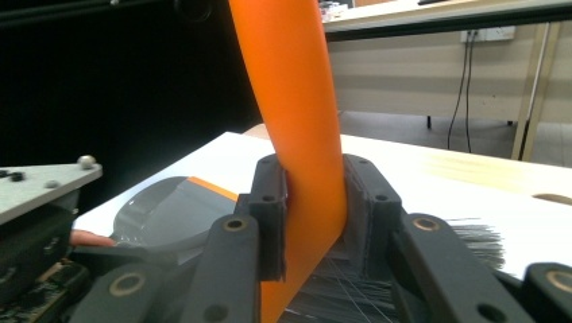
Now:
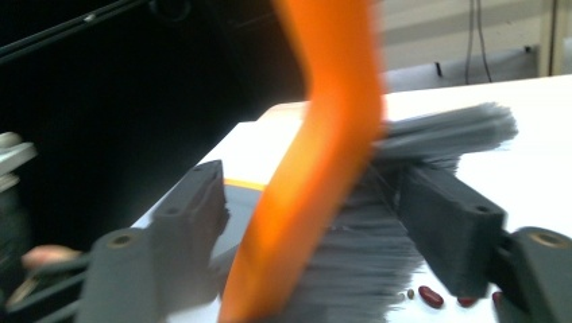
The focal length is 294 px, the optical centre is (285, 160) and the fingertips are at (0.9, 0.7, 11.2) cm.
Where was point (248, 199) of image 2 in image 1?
[214, 203]
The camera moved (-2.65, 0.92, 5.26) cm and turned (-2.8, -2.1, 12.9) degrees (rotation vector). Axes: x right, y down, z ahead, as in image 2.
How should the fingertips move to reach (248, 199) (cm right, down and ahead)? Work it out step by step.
Match in image 1: (214, 203)
Lens distortion: small, but there's too little parallax to triangulate reliably
Depth ≈ 36.6 cm
Right of the camera = (x - centre x) · depth / focal length = (248 - 285) · 36.6 / 294 = -4.6 cm
Down from the camera = (y - centre y) · depth / focal length = (199 - 160) · 36.6 / 294 = 4.9 cm
Offset = (right, down, depth) - fingertips = (-4.6, 4.9, 36.6) - (0.9, 0.7, 11.2) = (-5.5, 4.2, 25.4) cm
If I closed now, would that point be between the fingertips? no
